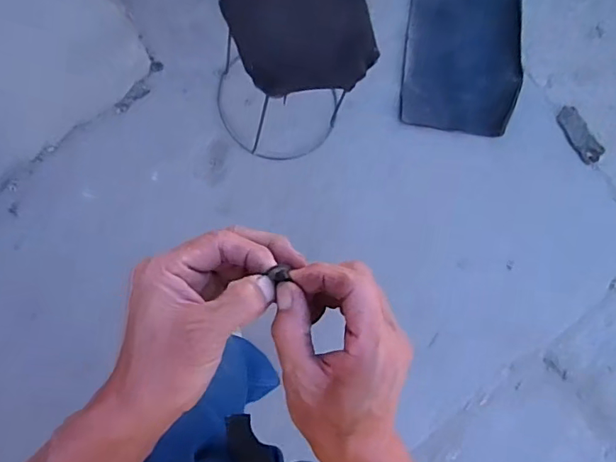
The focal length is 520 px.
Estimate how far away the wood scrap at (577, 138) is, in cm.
156.3
